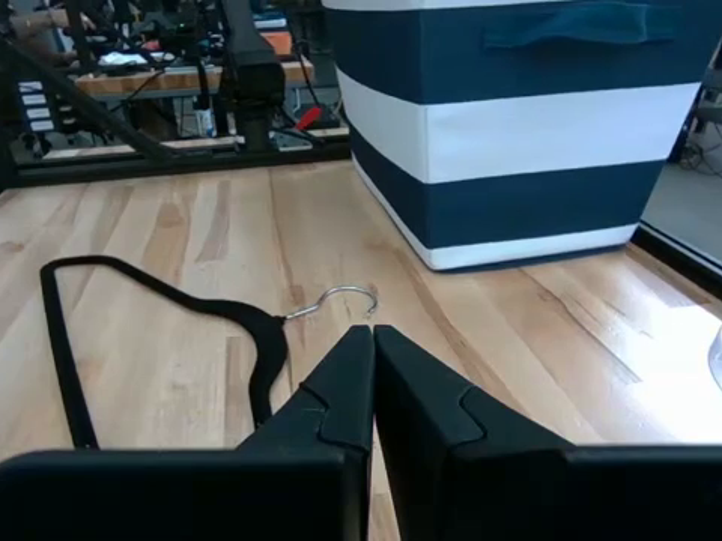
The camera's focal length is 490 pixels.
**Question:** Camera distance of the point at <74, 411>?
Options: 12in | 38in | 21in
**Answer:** 12in

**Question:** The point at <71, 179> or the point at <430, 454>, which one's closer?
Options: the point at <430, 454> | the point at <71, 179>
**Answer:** the point at <430, 454>

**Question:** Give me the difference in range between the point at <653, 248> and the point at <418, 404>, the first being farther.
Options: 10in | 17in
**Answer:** 17in

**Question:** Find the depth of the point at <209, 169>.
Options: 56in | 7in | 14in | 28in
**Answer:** 28in

